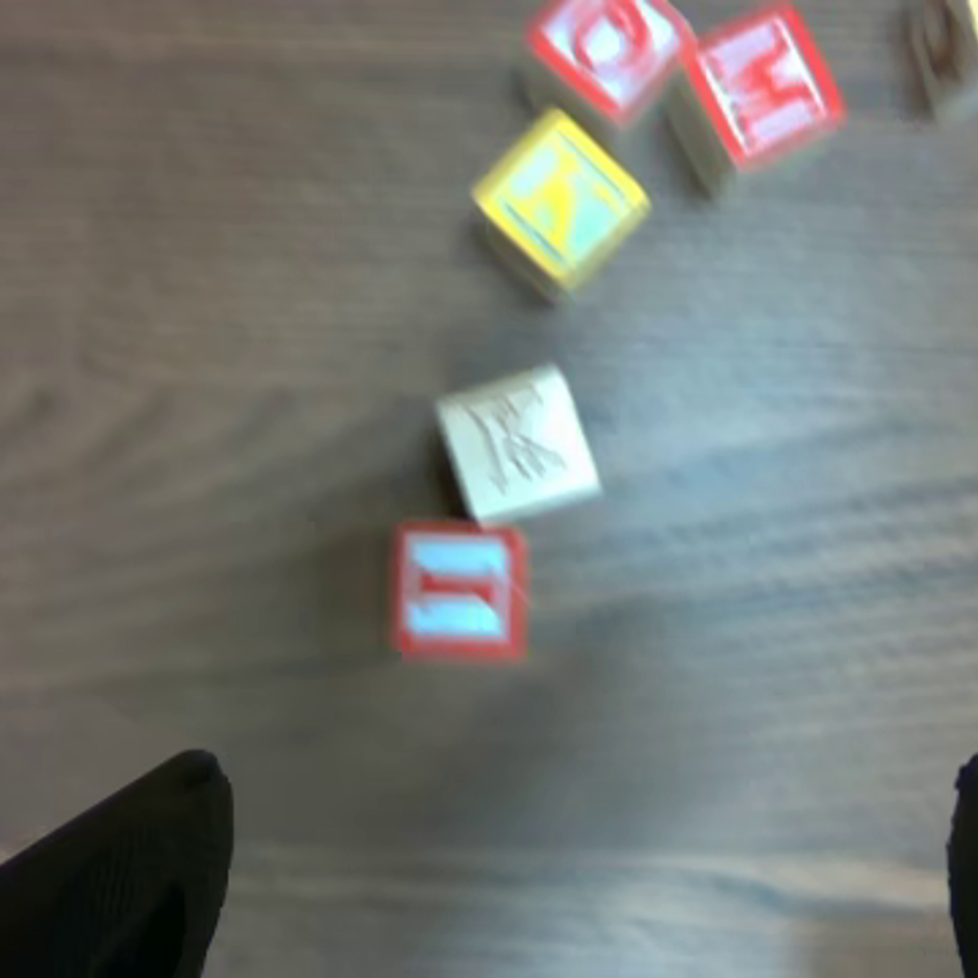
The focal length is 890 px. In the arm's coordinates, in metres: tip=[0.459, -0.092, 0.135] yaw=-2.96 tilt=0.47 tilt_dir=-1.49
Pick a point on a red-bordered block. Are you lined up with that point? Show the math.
Red-bordered block: at (457, 560)
Spot straight below the gripper: (548, 625)
Gap right in the picture: about -0.021 m
Gap up in the picture: about 0.019 m
Picture right, in the arm's axes = (cos(yaw), sin(yaw)) = (cos(-2.96), sin(-2.96)) = (-0.984, -0.181)
Picture up, in the arm's axes = (-sin(yaw), cos(yaw)) = (0.181, -0.984)
Move = gap right * picture right + gap up * picture up = -0.021 * (-0.984, -0.181) + 0.019 * (0.181, -0.984) = (0.024, -0.015) m
Target = tip + move = (0.459, -0.092) + (0.024, -0.015) = (0.483, -0.107) m
Length of the move = sqrt(0.024^2 + (-0.015)^2) = 0.028 m
Lined up (within 0.02 m)? 0.028 >= 0.02, so no
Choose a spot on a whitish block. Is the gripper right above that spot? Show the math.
Whitish block: at (512, 425)
Spot straight below the gripper: (548, 625)
Gap right in the picture: about -0.009 m
Gap up in the picture: about 0.050 m
Picture right, in the arm's axes = (cos(yaw), sin(yaw)) = (cos(-2.96), sin(-2.96)) = (-0.984, -0.181)
Picture up, in the arm's axes = (-sin(yaw), cos(yaw)) = (0.181, -0.984)
Move = gap right * picture right + gap up * picture up = -0.009 * (-0.984, -0.181) + 0.050 * (0.181, -0.984) = (0.018, -0.048) m
Target = tip + move = (0.459, -0.092) + (0.018, -0.048) = (0.477, -0.140) m
Length of the move = sqrt(0.018^2 + (-0.048)^2) = 0.051 m
Lined up (within 0.02 m)? 0.051 >= 0.02, so no
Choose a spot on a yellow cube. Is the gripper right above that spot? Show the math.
Yellow cube: at (560, 202)
Spot straight below the gripper: (548, 625)
Gap right in the picture: about 0.002 m
Gap up in the picture: about 0.102 m
Picture right, in the arm's axes = (cos(yaw), sin(yaw)) = (cos(-2.96), sin(-2.96)) = (-0.984, -0.181)
Picture up, in the arm's axes = (-sin(yaw), cos(yaw)) = (0.181, -0.984)
Move = gap right * picture right + gap up * picture up = 0.002 * (-0.984, -0.181) + 0.102 * (0.181, -0.984) = (0.016, -0.101) m
Target = tip + move = (0.459, -0.092) + (0.016, -0.101) = (0.475, -0.193) m
Length of the move = sqrt(0.016^2 + (-0.101)^2) = 0.102 m
Lined up (within 0.02 m)? 0.102 >= 0.02, so no
